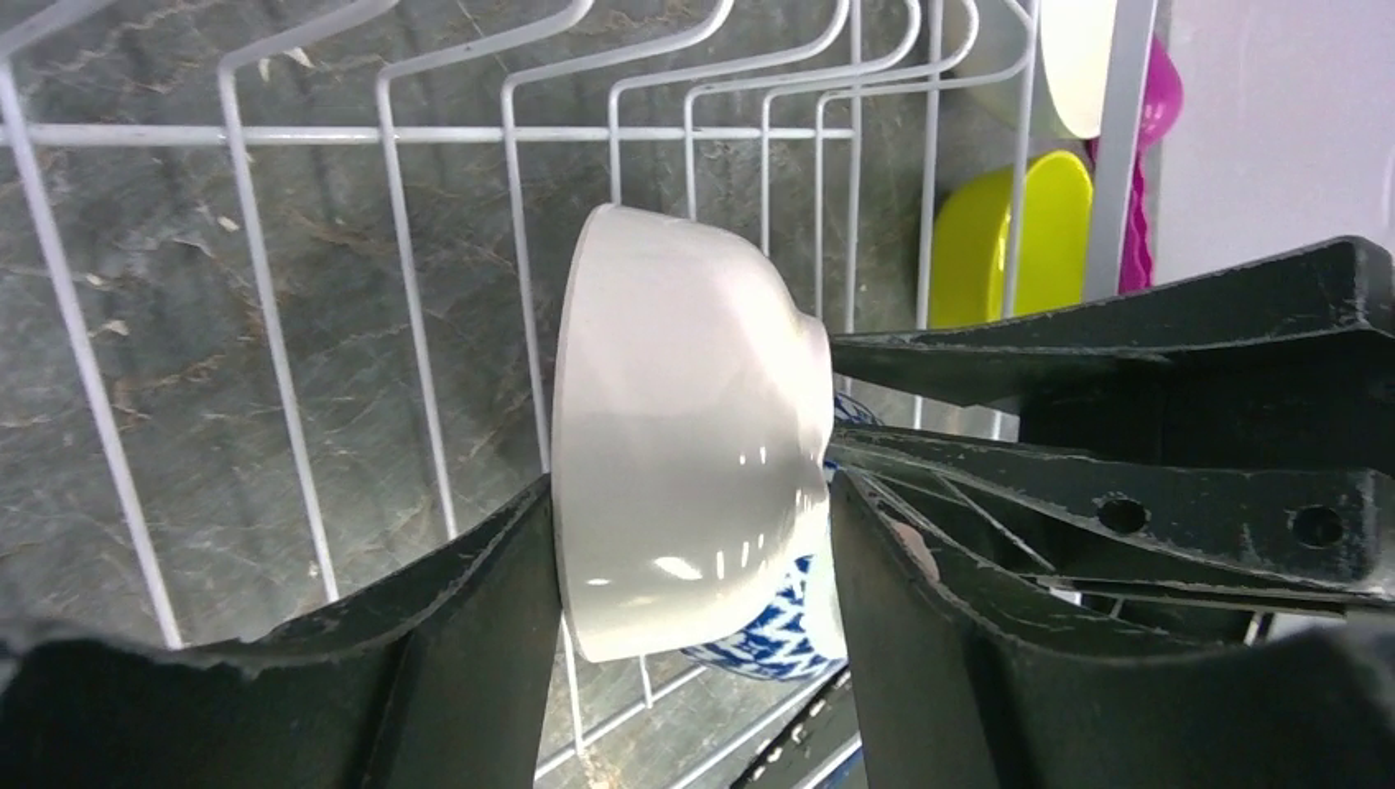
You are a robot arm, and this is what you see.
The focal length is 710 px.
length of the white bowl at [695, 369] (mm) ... 89
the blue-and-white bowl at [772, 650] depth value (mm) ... 220
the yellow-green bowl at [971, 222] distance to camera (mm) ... 314
